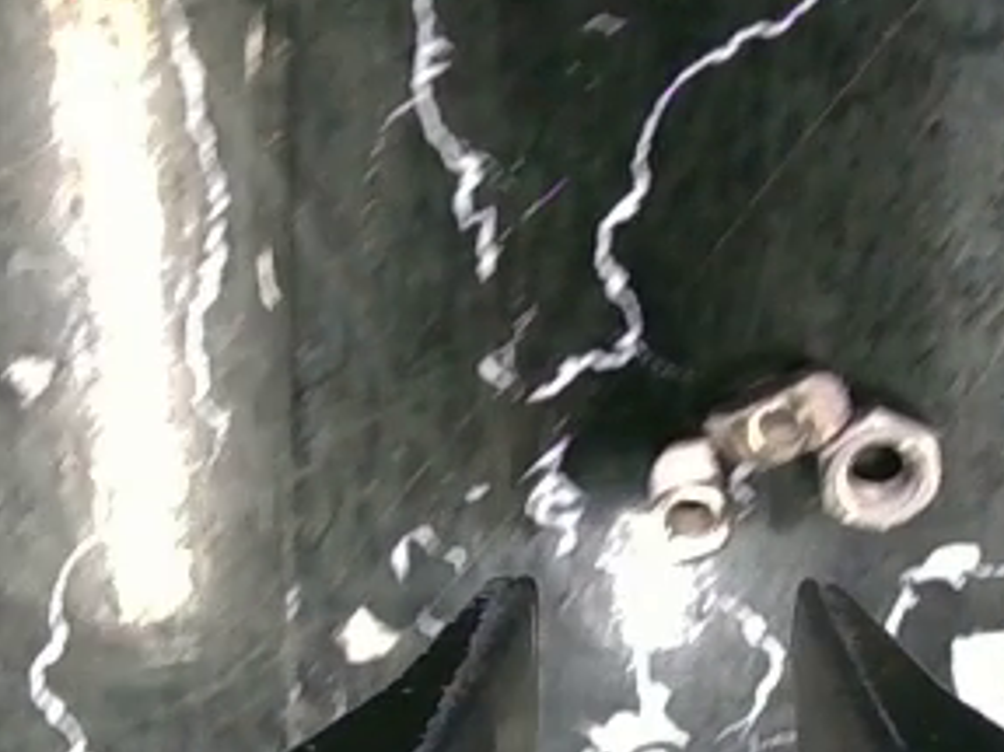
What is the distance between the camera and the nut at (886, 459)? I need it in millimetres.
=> 160
